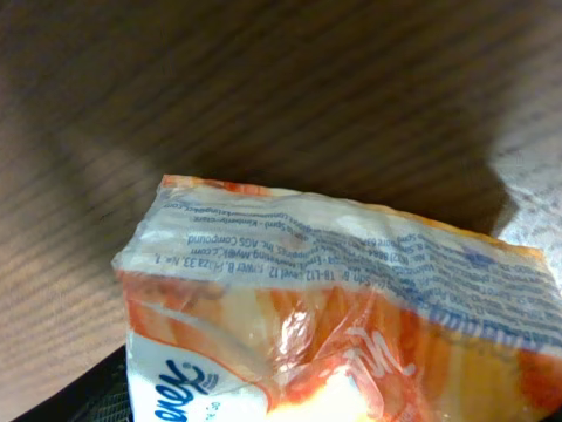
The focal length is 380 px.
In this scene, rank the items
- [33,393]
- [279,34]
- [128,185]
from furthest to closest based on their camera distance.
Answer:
1. [33,393]
2. [128,185]
3. [279,34]

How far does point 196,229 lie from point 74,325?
66 millimetres

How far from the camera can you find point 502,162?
0.07 metres

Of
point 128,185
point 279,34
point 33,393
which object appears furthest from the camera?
point 33,393

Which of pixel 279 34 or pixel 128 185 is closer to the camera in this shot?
pixel 279 34

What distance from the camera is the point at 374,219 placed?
0.07 m

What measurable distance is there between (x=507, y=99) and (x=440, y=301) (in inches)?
1.39

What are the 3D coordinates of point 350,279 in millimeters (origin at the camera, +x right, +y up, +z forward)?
(11, -11, 61)

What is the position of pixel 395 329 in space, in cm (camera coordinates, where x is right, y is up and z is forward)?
(1.8, -1.9, 5.9)

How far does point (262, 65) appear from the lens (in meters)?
0.06

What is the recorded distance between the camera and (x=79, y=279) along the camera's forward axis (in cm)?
9.7

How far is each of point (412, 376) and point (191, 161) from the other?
0.05 m

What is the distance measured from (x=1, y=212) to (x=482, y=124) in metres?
0.10

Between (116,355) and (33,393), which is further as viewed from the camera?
(33,393)

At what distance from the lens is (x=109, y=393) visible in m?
0.07

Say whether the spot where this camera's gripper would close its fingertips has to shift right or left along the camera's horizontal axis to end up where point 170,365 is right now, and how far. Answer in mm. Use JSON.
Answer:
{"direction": "left", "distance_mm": 24}

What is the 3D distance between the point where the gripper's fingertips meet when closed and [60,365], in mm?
80

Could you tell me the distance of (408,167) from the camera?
0.227 feet

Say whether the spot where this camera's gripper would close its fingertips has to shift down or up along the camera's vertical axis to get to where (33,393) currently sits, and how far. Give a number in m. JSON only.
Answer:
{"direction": "down", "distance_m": 0.027}

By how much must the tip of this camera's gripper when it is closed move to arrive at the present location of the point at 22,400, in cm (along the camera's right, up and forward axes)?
(-9.6, -3.1, 4.3)

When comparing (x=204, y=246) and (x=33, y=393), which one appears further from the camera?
(x=33, y=393)

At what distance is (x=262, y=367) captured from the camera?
61 millimetres

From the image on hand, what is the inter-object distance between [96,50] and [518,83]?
0.07m

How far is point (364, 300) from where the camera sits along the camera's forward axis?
59 millimetres

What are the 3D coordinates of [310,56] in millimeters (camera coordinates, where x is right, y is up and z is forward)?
(5, 25, 60)

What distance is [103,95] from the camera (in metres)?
0.07
